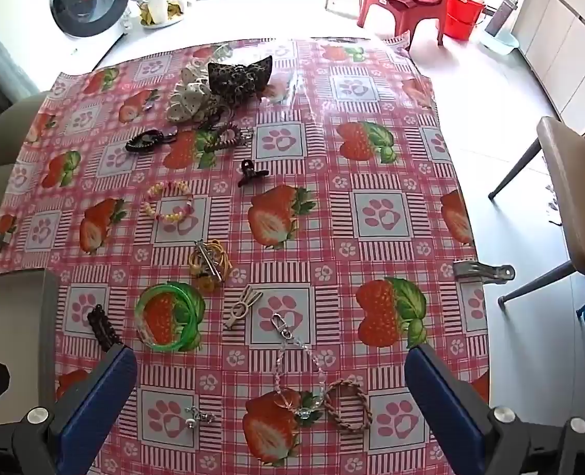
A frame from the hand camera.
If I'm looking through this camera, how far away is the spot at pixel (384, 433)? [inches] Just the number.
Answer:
11.1
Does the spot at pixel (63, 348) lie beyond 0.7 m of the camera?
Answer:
No.
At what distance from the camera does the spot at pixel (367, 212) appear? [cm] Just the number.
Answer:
38.6
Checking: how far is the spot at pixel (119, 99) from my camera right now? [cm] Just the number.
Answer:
50.3
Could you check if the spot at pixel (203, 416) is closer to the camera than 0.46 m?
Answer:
Yes.
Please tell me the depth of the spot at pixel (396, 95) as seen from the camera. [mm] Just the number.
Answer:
478
